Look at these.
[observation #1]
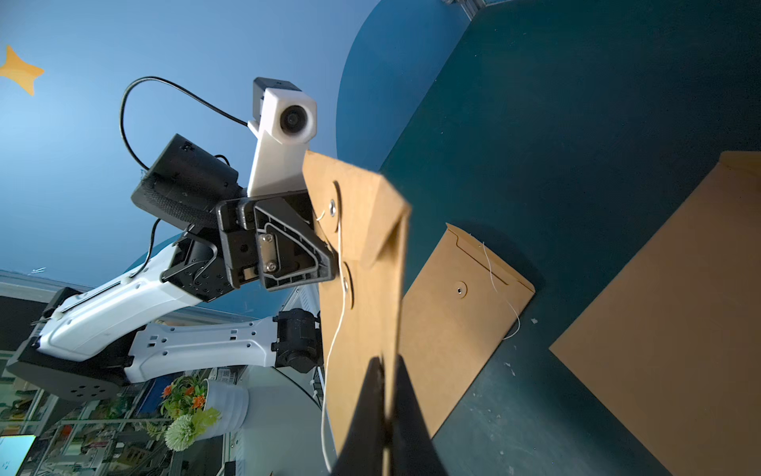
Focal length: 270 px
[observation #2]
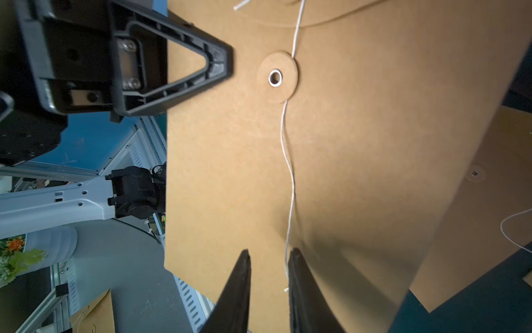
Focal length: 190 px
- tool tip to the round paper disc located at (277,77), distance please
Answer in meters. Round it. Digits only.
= 0.09
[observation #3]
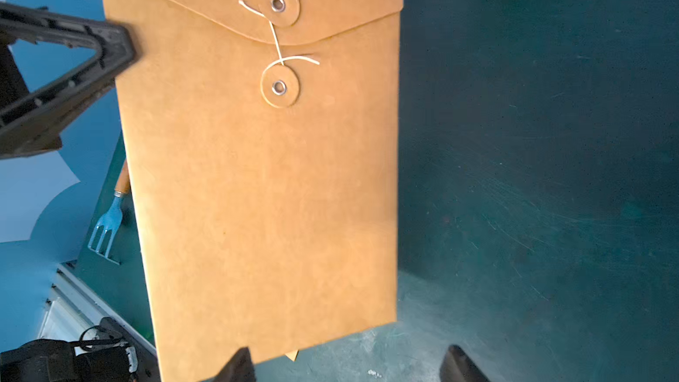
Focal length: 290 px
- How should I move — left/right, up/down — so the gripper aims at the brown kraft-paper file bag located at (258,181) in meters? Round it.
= 0.05 left; 0.02 up
